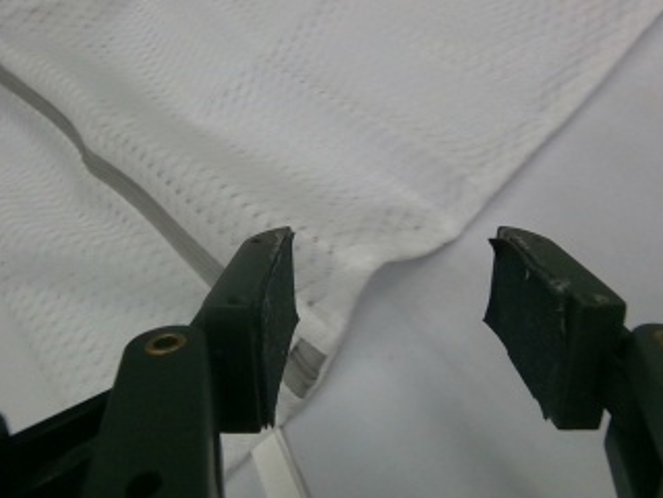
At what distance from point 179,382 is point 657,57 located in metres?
0.224

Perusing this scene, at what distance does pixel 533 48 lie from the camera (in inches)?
7.84

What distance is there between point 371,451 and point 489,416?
0.129ft

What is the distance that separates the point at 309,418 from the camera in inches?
6.05

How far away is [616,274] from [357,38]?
164mm

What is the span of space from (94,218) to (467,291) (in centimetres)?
17.1

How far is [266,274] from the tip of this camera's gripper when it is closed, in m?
0.041

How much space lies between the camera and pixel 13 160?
258 millimetres

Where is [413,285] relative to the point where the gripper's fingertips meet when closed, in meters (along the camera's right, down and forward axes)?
(0.012, 0.007, 0.049)

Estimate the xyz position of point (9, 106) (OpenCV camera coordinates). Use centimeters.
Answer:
(-19.1, -8.5, 28.3)

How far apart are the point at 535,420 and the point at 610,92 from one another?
140 mm

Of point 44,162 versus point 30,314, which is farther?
point 44,162

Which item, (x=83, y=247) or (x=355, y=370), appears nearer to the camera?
(x=355, y=370)

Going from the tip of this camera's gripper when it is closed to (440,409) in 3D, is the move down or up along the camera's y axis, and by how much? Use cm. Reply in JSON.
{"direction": "down", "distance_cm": 4.6}

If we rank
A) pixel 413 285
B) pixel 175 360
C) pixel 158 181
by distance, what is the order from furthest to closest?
pixel 158 181 → pixel 413 285 → pixel 175 360

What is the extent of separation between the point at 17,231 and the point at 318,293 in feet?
0.564

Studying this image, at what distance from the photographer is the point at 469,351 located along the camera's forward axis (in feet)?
0.481

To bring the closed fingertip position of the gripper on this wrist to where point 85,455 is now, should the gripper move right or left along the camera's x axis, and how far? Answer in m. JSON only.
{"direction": "left", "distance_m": 0.052}

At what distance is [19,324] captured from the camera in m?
0.204

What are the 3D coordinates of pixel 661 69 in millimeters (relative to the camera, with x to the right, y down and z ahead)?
(141, -76, 179)

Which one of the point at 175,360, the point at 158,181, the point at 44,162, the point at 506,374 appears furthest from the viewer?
the point at 44,162

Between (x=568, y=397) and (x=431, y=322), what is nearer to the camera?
(x=568, y=397)

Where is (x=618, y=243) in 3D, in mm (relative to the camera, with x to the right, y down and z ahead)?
(104, -2, 155)

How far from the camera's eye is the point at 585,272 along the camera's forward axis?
7.8cm

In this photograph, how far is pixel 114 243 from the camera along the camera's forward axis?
0.207 m

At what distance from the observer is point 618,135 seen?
0.172m

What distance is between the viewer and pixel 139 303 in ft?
0.620
